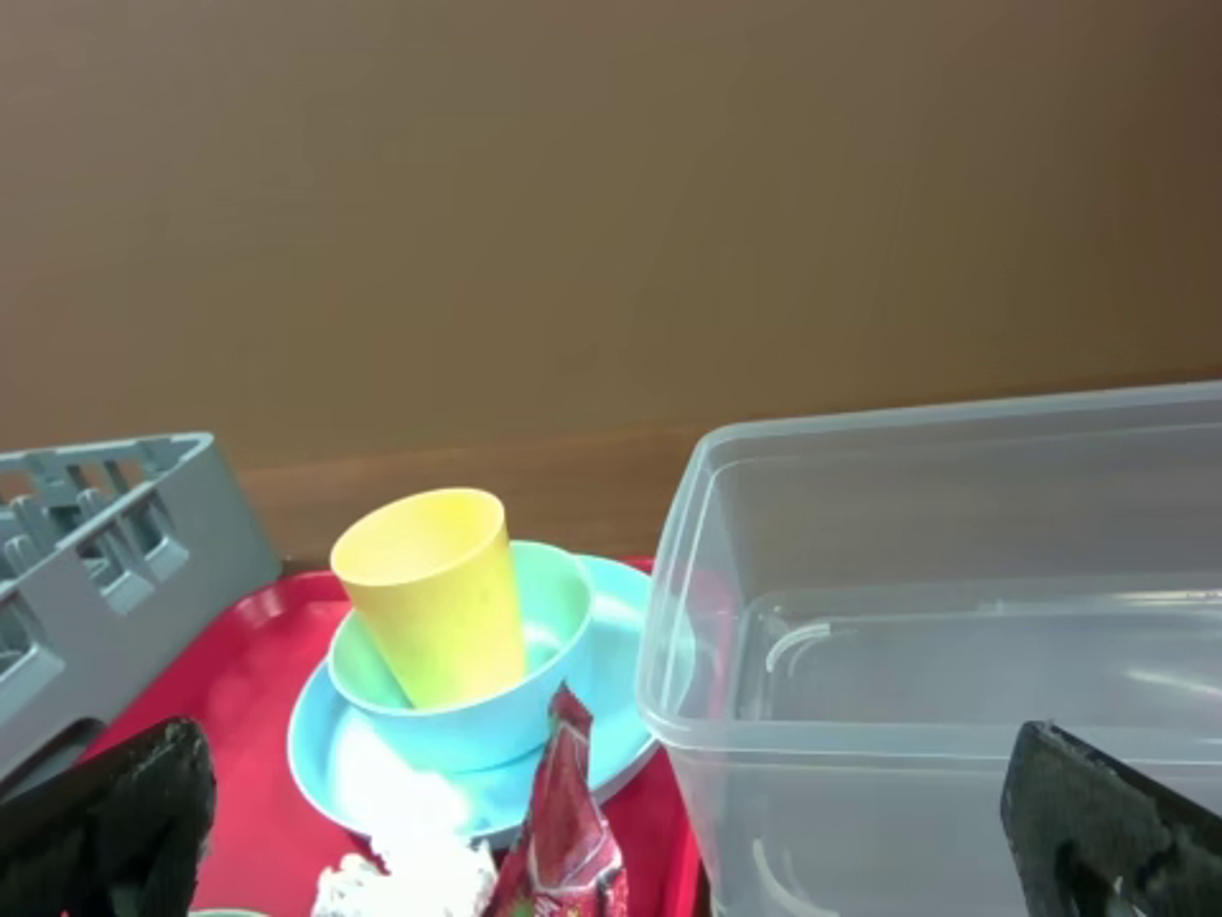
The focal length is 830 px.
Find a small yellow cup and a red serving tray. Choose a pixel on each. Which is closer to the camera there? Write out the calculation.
Small yellow cup: at (444, 582), depth: about 32.0 cm
Red serving tray: at (235, 678), depth: about 43.9 cm
Compare the depths: 32.0 < 43.9
Closer: small yellow cup
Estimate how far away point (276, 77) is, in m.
0.56
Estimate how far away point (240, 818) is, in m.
0.35
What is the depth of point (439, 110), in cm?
55.7
